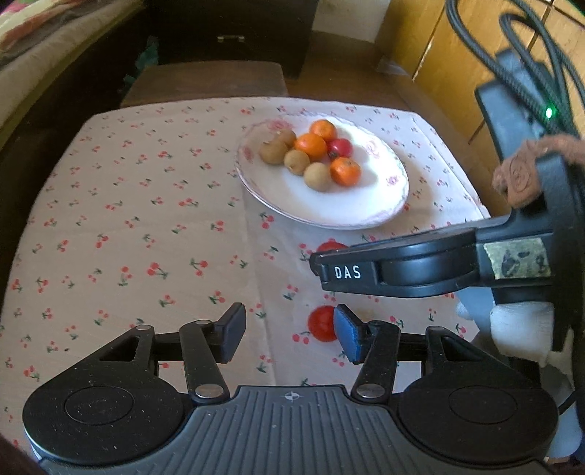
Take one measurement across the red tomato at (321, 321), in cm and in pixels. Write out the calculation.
Real size ≈ 2.7 cm
Opposite edges: (320, 306), (323, 341)
Apparent size = √((323 - 320)² + (341 - 306)²) = 35 px
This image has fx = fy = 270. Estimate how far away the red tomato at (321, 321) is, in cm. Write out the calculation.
Distance from the camera = focal length × real size / apparent size = 270 × 2.7 / 35 = 20.8 cm
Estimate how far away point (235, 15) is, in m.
0.647
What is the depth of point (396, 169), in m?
0.286
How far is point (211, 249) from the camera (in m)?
0.231
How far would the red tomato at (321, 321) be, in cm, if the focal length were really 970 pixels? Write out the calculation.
Distance from the camera = focal length × real size / apparent size = 970 × 2.7 / 35 = 74.8 cm
